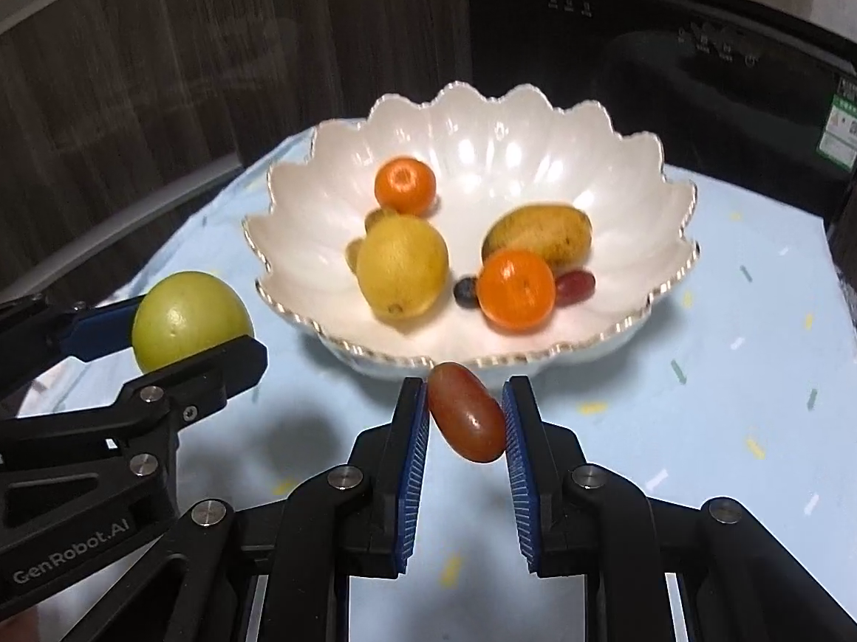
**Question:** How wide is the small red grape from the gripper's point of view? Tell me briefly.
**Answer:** 1.6 cm wide.

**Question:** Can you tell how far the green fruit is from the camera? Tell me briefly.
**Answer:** 12.8 cm from the camera.

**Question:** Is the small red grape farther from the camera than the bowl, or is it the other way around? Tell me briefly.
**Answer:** My answer is the bowl.

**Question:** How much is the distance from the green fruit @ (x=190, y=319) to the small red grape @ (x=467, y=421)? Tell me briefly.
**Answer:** It's about 9.4 cm.

